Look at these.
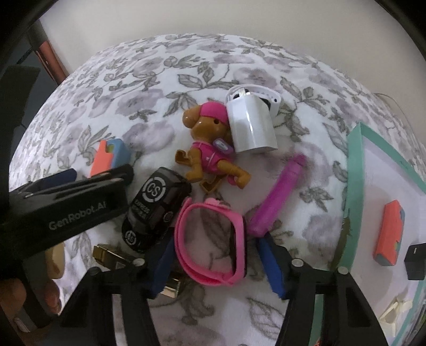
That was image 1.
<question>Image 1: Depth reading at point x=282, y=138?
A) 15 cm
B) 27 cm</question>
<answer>A</answer>
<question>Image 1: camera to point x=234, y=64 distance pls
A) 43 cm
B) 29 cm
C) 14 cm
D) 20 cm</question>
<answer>D</answer>
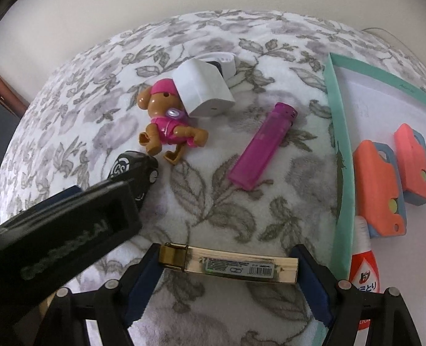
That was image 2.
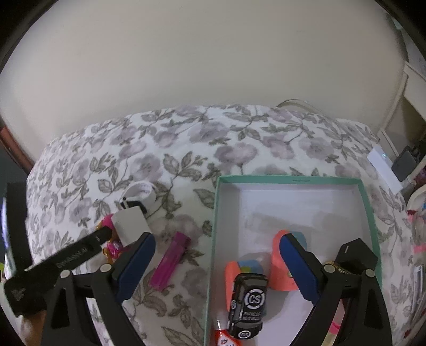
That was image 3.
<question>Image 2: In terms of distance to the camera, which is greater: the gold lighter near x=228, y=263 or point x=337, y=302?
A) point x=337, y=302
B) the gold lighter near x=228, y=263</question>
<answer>B</answer>
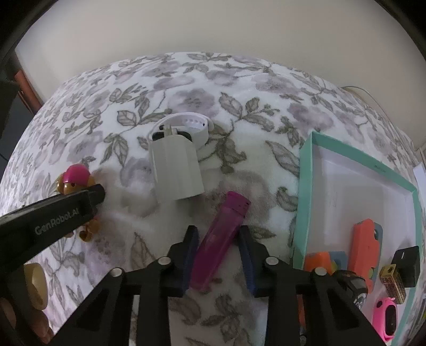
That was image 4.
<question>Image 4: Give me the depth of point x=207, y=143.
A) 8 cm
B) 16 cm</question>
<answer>B</answer>
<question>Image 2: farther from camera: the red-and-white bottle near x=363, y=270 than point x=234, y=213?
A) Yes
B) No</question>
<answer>B</answer>
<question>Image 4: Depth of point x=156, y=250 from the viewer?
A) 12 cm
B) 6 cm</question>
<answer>A</answer>
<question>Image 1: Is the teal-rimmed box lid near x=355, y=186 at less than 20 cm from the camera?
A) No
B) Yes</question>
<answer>B</answer>
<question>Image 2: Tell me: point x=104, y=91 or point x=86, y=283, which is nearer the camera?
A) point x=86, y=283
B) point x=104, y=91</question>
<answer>A</answer>
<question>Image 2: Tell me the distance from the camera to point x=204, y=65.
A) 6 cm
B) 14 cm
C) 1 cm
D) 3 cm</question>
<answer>B</answer>
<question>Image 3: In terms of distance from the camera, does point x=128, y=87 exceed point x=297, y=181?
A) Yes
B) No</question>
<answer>A</answer>
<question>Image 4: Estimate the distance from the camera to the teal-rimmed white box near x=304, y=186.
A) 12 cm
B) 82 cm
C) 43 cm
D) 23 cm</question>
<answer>A</answer>
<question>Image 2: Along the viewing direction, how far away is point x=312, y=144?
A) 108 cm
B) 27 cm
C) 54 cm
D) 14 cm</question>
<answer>D</answer>
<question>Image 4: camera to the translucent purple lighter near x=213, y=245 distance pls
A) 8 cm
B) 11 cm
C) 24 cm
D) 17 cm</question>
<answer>B</answer>
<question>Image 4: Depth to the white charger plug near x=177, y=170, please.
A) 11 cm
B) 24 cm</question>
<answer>A</answer>
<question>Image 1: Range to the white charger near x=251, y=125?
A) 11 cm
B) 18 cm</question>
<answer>A</answer>
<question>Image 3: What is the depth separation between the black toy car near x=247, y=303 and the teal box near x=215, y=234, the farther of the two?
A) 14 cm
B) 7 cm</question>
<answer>B</answer>
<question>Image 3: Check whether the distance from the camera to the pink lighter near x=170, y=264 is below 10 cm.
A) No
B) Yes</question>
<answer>A</answer>
